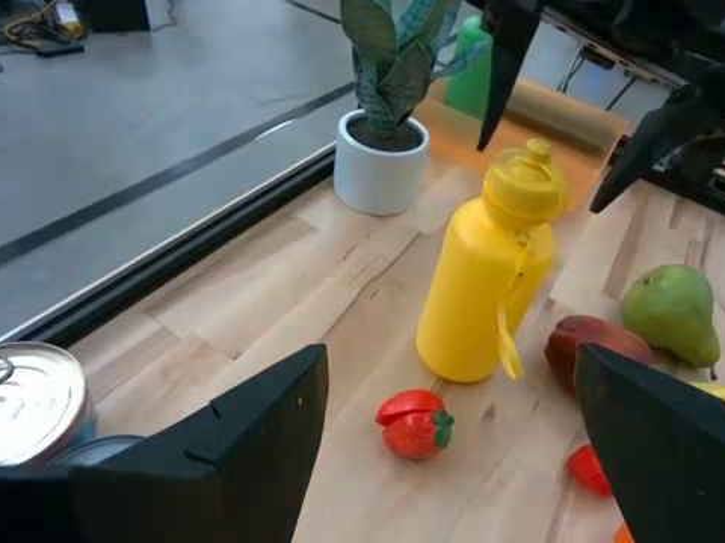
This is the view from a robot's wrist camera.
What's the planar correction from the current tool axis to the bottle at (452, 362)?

2.0 cm right, 13.2 cm down

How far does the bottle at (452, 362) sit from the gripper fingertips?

26.4 cm

